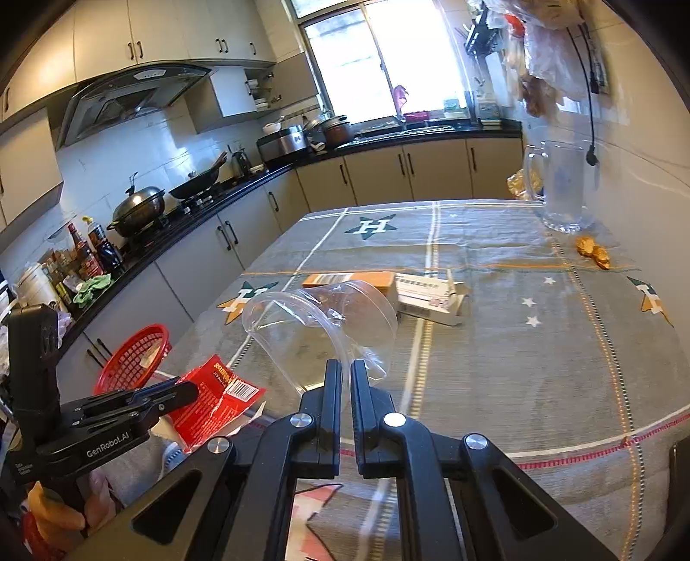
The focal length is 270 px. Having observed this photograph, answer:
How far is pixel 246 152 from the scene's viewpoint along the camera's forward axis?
178.7cm

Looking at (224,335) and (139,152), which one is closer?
(224,335)

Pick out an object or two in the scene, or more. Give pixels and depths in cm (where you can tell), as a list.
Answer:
- glass jug (560, 185)
- white carton (431, 297): 27.5 cm
- clear plastic cup (319, 327)

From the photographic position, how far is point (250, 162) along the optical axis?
1735mm

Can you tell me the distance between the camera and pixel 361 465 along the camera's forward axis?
0.214 feet

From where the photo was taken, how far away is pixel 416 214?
493mm

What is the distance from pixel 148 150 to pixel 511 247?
1.809 m

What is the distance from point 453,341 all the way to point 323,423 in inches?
7.70

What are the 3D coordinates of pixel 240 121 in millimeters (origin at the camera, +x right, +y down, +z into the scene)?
(-795, -1410, 1655)

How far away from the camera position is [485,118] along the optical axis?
1274mm

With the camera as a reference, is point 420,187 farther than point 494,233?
Yes

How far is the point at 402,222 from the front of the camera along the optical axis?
482 mm

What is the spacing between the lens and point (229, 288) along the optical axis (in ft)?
1.468

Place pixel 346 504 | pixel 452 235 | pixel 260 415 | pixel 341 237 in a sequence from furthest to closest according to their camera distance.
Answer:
pixel 341 237 > pixel 452 235 > pixel 260 415 > pixel 346 504

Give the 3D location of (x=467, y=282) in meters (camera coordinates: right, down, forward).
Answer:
(0.155, -0.019, 0.297)

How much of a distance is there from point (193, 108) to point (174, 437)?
1995 millimetres

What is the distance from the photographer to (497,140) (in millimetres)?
1056

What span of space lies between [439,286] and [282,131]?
5.448 ft
